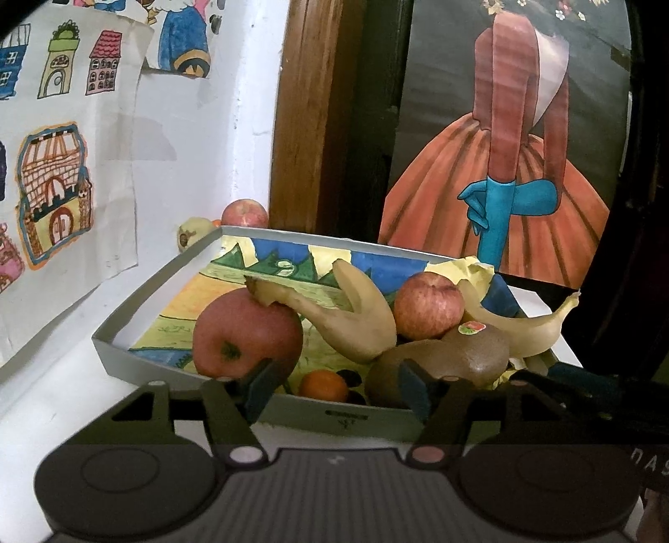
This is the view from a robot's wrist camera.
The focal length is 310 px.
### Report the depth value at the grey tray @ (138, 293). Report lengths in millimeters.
Roughly 228 mm.

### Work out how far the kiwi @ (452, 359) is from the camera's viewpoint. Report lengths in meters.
Roughly 0.177 m.

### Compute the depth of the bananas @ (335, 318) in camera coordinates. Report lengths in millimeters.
Roughly 183 mm.

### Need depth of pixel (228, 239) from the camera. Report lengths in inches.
Roughly 15.2 in.

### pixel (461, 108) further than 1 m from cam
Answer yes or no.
No.

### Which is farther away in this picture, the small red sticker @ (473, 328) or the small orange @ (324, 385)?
The small red sticker.

